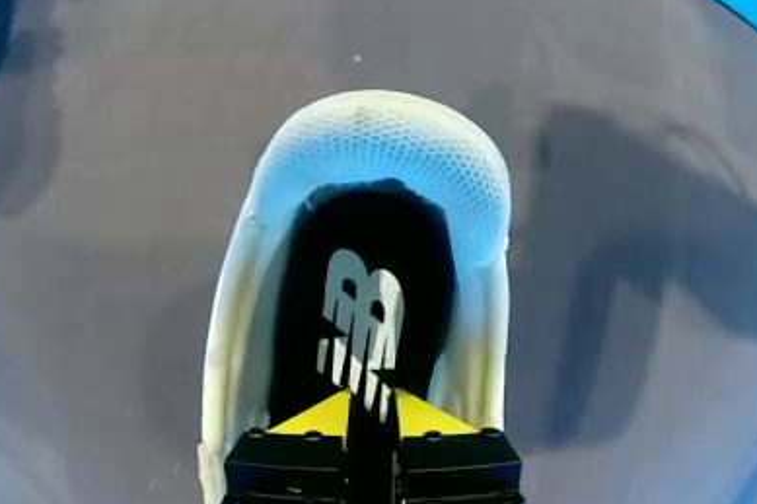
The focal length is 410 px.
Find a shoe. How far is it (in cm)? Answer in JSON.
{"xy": [362, 279], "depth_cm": 11.4}
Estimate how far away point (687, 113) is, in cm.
20.4
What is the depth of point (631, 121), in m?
0.196
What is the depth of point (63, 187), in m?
0.159
